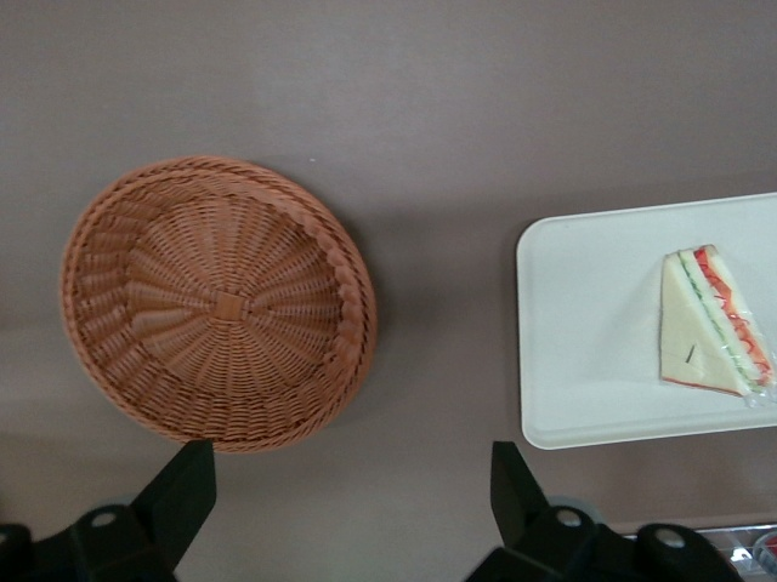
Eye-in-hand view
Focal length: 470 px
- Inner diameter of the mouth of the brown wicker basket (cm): 27.4 cm
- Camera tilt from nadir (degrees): 17°
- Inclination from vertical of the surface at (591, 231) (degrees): 90°
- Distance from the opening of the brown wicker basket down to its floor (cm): 4.6 cm
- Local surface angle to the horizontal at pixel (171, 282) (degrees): 2°
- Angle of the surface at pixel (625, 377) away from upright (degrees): 90°
